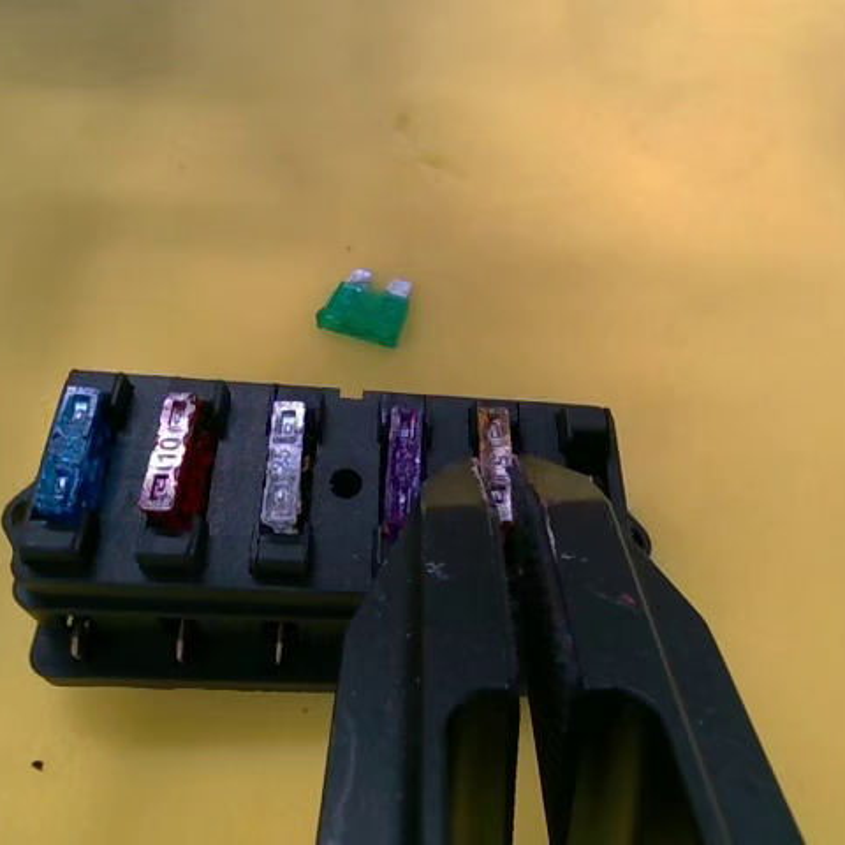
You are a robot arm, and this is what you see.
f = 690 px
A laser rangefinder at the camera fires one pulse that strikes both the green fuse at (361, 312) and the red fuse at (178, 474). Does the reflection off the green fuse at (361, 312) come back earlier?
no
If the red fuse at (178, 474) were moved to the other side of the green fuse at (361, 312), which way would it travel in the picture, left or right?
right
After rotating the image a quarter turn to the right, would the purple fuse at (405, 423) sit above or below the red fuse at (178, 474)?
below
Leaving out the nearer of the green fuse at (361, 312) and the blue fuse at (69, 484) to the camera, is the blue fuse at (69, 484) the one left?
no
If something were placed exactly halfway between the purple fuse at (405, 423) and the blue fuse at (69, 484), would it appear to the right of the purple fuse at (405, 423)?
no
